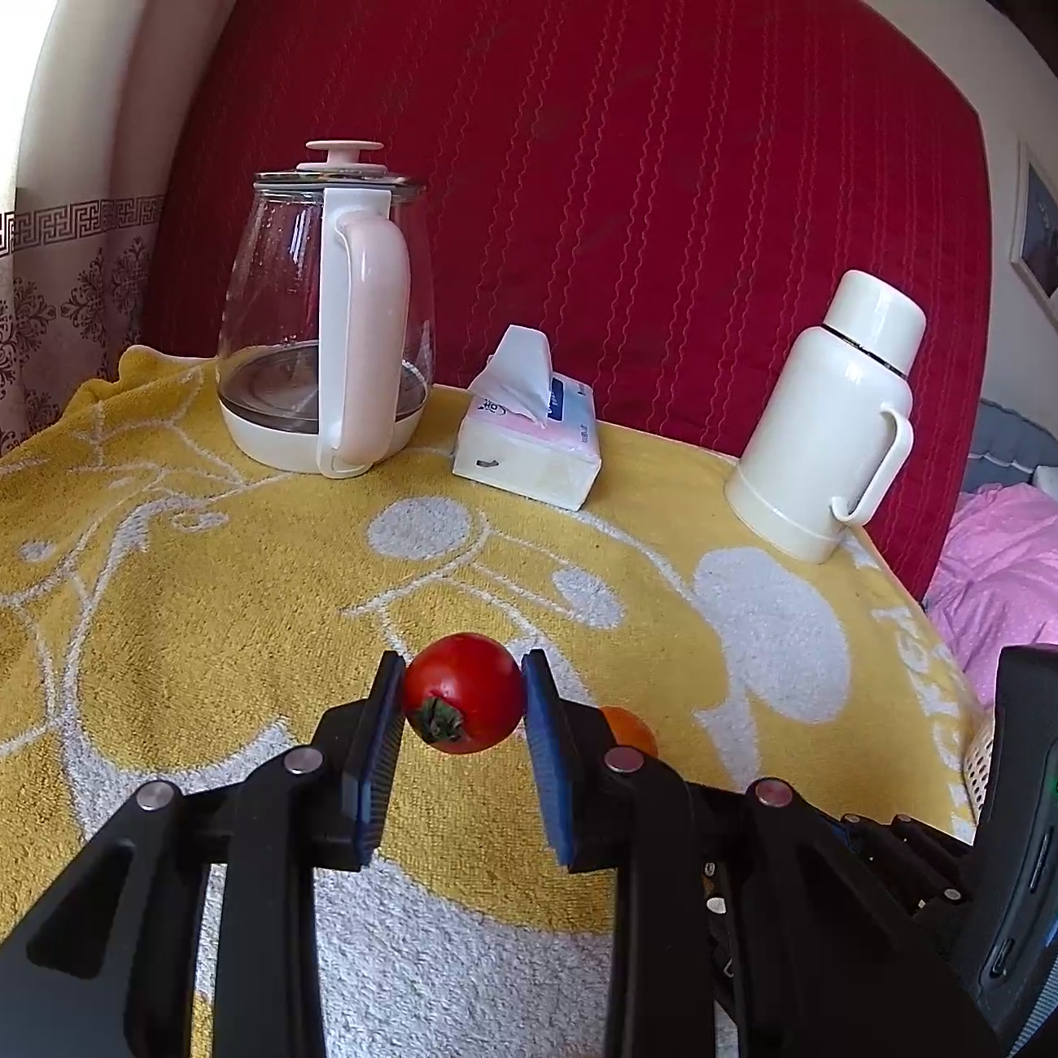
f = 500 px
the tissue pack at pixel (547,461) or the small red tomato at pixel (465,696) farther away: tissue pack
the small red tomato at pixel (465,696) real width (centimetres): 2.8
